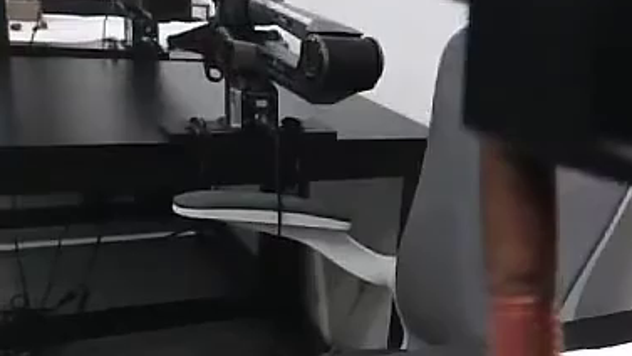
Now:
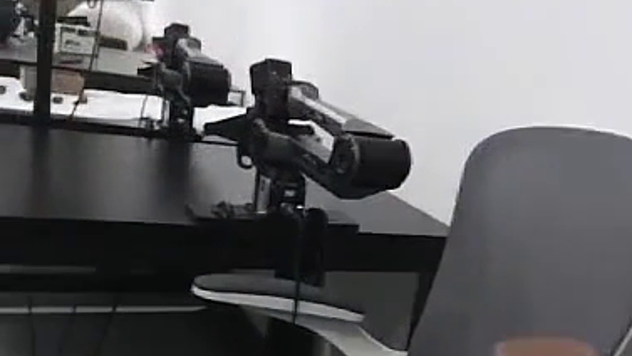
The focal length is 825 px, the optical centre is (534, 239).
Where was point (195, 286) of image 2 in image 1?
[175, 204]
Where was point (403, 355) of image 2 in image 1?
[392, 259]
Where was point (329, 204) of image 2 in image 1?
[303, 111]
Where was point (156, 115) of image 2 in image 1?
[119, 34]
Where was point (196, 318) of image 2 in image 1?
[184, 242]
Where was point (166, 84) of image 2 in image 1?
[126, 2]
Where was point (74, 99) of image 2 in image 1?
[33, 25]
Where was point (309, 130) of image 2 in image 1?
[275, 35]
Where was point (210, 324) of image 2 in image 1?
[199, 248]
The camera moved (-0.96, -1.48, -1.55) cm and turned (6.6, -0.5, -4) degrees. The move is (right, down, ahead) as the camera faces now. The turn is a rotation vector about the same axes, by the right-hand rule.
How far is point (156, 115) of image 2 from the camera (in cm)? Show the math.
In image 1: (119, 34)
Lens distortion: small
With the camera's turn undone = (119, 34) rotated by (-6.6, 0.5, 4) degrees = (149, 106)
Parallax in y = 106 - 115 = -9 px, too small to triangulate
Depth: about 201.6 cm
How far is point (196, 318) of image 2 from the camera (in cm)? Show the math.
In image 1: (184, 242)
Lens distortion: small
With the camera's turn undone = (184, 242) rotated by (-6.6, 0.5, 4) degrees = (188, 313)
Parallax in x = 188 - 196 = -8 px, too small to triangulate
Depth: about 249.5 cm
